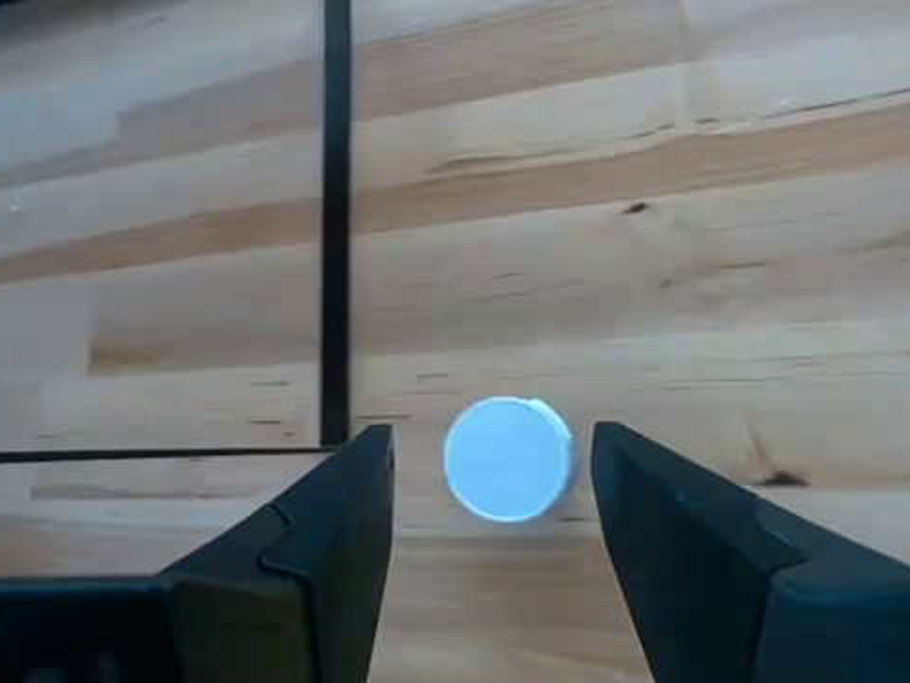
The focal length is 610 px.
check: width of the white cap < 1 cm?
(A) No
(B) Yes
(A) No
